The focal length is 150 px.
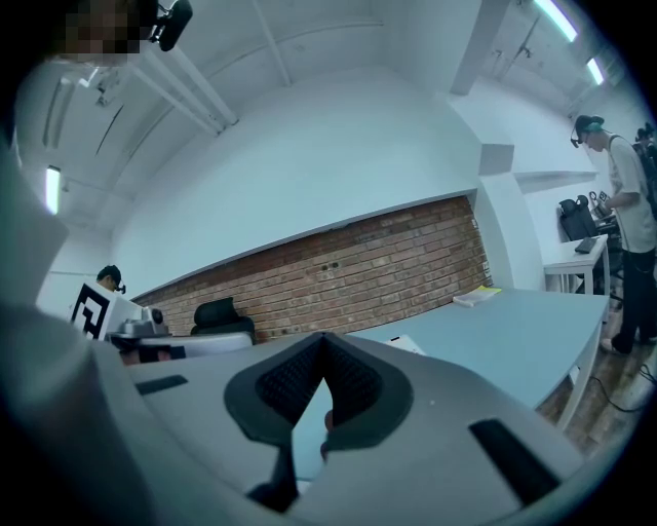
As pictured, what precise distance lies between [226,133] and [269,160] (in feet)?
2.62

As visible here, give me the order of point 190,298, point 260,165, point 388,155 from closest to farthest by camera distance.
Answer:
point 388,155 < point 260,165 < point 190,298

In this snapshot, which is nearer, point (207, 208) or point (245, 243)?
point (245, 243)

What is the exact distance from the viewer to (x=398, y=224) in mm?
949

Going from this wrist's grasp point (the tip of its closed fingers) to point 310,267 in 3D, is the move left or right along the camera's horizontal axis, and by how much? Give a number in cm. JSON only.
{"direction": "left", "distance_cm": 9.9}

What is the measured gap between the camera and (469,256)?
0.84m

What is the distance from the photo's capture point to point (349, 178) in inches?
34.92

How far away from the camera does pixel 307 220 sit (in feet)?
2.97

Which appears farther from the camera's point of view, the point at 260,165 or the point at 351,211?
the point at 260,165

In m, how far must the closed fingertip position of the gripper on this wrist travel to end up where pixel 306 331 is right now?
0.99

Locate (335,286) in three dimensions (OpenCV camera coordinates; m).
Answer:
(0.056, 0.176, 0.981)

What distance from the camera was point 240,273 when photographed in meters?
1.11

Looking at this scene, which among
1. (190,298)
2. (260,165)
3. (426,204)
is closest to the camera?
(426,204)

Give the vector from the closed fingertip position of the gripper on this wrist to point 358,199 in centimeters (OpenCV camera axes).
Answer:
(19.6, -39.8, 76.0)

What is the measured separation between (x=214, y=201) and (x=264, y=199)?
0.50 metres

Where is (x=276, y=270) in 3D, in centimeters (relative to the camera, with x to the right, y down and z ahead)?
(-35.0, 8.4, 105.8)

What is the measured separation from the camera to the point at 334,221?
2.885 feet

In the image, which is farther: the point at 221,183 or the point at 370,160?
the point at 221,183

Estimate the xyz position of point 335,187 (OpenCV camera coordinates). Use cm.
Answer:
(5.3, -43.5, 89.6)

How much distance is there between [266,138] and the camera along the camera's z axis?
3.372ft

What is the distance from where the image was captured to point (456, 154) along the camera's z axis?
773 mm

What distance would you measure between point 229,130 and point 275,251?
135.8cm

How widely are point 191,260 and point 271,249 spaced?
28.82 inches

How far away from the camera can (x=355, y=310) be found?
944 millimetres

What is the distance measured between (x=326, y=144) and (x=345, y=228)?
2.006 feet

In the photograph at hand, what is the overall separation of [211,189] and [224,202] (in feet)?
0.79

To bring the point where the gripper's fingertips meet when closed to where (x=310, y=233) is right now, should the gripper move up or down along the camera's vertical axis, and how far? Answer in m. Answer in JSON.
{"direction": "up", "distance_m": 0.208}
